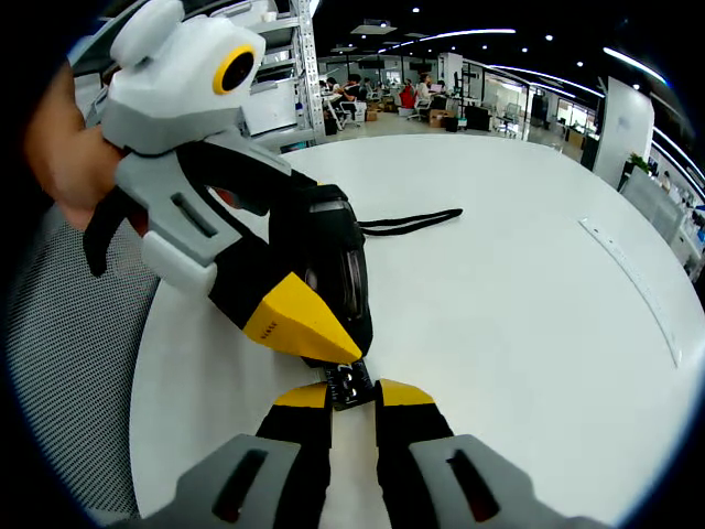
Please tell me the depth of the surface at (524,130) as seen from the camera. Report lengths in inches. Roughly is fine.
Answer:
Approx. 134in.
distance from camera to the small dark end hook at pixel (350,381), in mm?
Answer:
Approx. 116mm.
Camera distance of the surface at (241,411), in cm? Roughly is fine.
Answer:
Approx. 11cm.
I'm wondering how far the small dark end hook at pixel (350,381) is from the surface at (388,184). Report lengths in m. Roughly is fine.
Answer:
Approx. 0.25m.
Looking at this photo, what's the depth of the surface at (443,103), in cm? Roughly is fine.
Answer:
Approx. 338cm.
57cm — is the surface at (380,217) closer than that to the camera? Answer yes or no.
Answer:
Yes.
